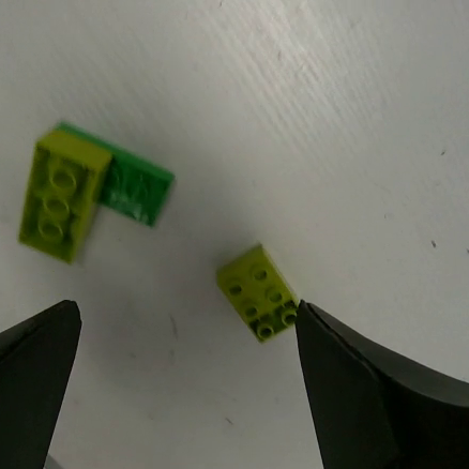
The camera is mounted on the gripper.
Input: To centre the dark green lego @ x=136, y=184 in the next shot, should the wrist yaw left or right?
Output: Left.
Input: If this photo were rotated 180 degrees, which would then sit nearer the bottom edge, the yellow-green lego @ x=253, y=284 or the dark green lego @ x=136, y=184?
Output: The dark green lego.
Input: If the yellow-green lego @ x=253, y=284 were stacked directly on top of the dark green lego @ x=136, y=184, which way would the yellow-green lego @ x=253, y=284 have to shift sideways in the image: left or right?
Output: Left.
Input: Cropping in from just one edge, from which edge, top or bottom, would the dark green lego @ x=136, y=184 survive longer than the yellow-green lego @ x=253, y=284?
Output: Bottom.
